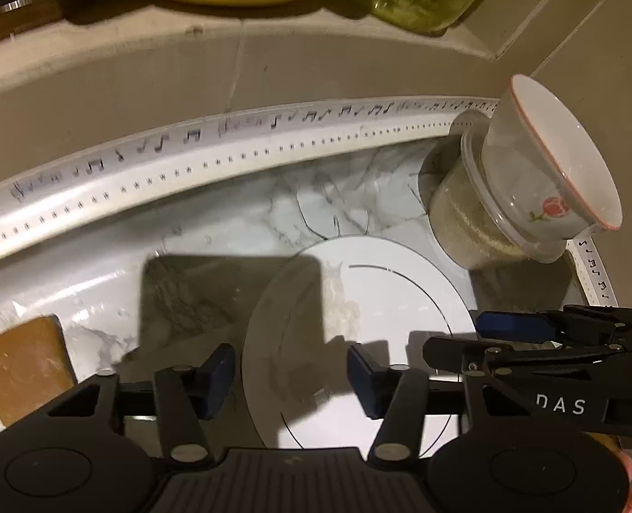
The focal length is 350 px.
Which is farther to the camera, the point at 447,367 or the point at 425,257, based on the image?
the point at 425,257

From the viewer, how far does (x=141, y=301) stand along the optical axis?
0.17 m

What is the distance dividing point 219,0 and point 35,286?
0.16m

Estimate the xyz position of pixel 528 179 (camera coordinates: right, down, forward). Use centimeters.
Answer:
(11.6, -4.2, 16.0)

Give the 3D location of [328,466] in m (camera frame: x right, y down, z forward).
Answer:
(0.003, 0.039, 0.055)

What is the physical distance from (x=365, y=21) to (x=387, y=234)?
5.78 inches

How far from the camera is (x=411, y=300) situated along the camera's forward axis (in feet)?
0.74

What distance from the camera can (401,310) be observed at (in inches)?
8.62

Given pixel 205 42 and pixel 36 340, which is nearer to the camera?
pixel 205 42

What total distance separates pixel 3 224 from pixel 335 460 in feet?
0.50

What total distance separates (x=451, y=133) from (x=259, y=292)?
18.0cm

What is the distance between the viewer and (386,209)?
251mm

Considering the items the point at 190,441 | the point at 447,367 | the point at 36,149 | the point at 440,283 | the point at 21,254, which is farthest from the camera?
the point at 440,283

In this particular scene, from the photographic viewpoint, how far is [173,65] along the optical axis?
0.328 ft

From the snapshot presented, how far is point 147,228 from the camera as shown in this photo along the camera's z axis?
16.1 cm

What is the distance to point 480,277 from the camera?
0.862 feet

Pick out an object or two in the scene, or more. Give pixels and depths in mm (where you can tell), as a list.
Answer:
- bowl (559,163)
- brown soap-like block (26,367): 118 mm
- white plate (368,302): 212 mm

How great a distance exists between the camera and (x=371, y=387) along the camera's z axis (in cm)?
10.6
